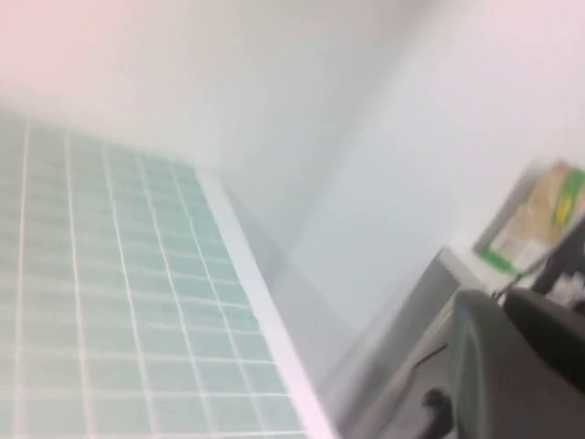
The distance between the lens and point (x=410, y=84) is 86.5 cm.
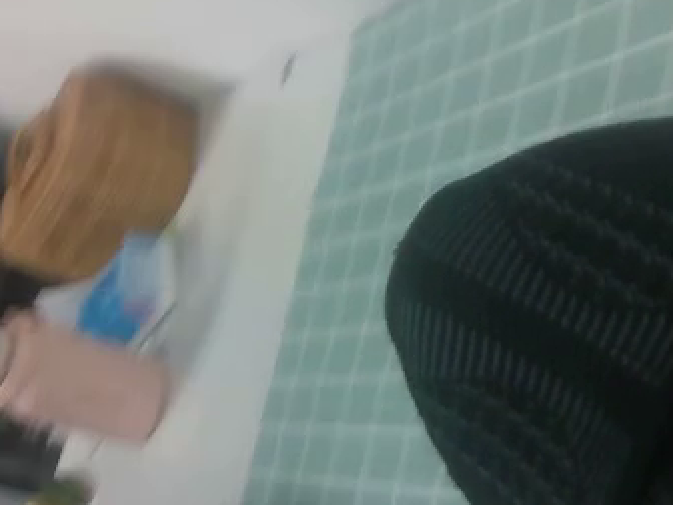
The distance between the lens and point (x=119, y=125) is 157.0 cm.
